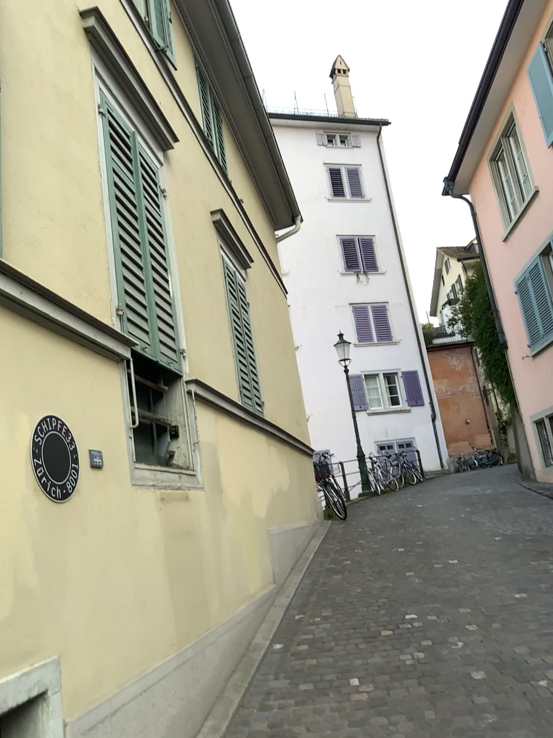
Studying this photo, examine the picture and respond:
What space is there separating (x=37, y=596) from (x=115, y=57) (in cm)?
340

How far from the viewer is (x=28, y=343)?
2428 mm

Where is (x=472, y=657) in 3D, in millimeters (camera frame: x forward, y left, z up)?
(3830, -1208, -1799)

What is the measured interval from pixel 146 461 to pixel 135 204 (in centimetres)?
165

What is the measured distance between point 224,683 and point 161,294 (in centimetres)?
251

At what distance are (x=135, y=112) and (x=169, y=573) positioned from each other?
309 centimetres

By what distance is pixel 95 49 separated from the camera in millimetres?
3723

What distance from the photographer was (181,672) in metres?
3.12

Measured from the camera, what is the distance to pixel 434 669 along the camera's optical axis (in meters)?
3.72

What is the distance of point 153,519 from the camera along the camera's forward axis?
3.27 m

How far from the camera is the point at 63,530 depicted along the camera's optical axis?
2398 mm

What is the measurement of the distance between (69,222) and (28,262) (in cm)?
54

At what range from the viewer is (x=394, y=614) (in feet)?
15.8

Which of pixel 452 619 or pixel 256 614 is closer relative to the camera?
pixel 452 619

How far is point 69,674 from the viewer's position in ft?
7.33

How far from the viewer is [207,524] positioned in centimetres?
416

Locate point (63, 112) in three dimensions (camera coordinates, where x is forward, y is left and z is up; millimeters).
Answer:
(3146, 1092, 1295)

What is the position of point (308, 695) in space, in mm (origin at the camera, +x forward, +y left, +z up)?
(3588, -178, -1903)

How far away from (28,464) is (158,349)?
185 centimetres
